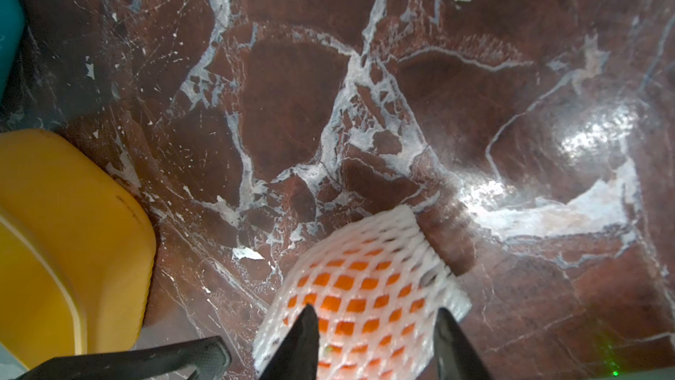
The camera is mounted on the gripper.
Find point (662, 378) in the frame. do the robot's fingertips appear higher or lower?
Higher

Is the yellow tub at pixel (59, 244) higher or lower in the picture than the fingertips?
Higher

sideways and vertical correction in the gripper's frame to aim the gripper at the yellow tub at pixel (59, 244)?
19.8 centimetres to the left, 4.5 centimetres down

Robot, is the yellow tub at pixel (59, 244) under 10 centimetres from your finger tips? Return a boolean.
False

